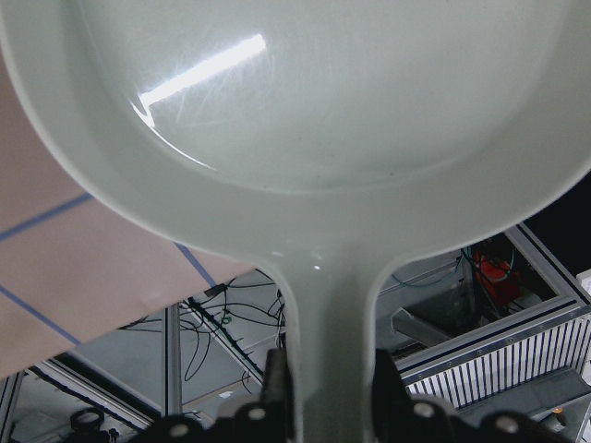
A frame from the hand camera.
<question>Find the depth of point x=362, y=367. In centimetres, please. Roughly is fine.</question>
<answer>Somewhere near 14 cm.</answer>
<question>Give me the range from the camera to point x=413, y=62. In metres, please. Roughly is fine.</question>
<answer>It's roughly 0.20 m from the lens.</answer>
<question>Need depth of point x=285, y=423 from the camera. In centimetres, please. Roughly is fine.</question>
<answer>It's about 12 cm away.</answer>
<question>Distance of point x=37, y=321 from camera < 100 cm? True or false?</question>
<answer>true</answer>
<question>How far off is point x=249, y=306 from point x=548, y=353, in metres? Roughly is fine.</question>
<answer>Looks like 1.10 m.</answer>
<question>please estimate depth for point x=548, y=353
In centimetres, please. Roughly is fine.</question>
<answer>I'd say 111 cm.</answer>
